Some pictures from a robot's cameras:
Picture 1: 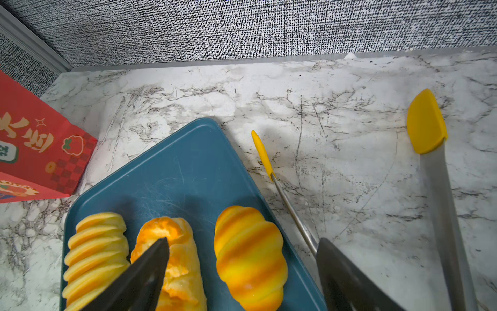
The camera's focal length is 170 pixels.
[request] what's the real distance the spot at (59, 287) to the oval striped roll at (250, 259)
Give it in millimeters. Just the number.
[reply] 283
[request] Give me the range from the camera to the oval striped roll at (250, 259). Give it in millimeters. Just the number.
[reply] 145
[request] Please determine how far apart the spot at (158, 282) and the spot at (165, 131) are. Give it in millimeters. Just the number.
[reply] 261
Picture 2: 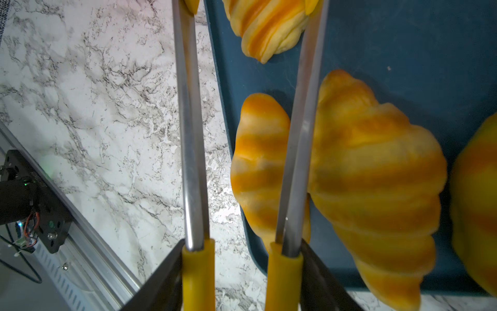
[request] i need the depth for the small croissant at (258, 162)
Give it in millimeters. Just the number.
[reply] 131
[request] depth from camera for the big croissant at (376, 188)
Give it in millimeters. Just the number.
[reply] 92
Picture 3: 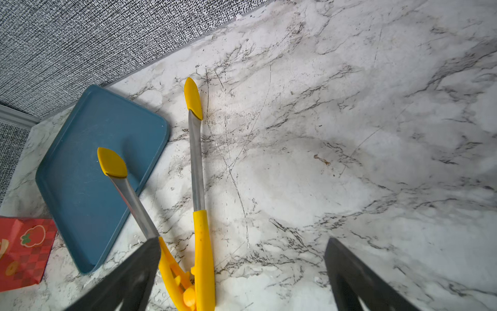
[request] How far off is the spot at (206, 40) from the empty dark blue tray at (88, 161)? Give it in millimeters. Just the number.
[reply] 348
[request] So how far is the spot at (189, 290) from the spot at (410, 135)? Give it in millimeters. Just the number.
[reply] 265
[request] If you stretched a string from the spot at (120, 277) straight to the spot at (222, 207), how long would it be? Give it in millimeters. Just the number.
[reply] 160
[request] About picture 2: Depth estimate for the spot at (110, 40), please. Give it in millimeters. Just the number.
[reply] 242
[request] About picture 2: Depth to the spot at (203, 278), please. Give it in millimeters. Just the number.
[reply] 74
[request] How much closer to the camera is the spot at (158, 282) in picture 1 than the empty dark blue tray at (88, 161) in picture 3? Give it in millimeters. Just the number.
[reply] 291
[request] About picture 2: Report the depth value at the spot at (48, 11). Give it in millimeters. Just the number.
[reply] 295
